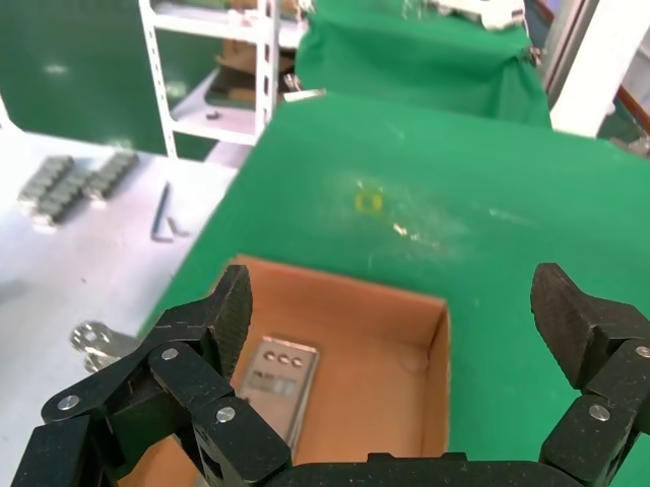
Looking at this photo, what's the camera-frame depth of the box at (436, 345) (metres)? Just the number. 0.342
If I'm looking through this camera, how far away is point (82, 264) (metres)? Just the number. 0.558
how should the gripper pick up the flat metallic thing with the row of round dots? grip it gently by its long side edges and lift it straight up so it clears the cardboard walls.
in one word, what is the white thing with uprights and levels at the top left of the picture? shelf
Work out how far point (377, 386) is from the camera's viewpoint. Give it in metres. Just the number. 0.337
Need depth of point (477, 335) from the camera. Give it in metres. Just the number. 0.381
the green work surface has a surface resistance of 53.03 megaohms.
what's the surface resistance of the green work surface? 53.03 megaohms
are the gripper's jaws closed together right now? no, they're wide open
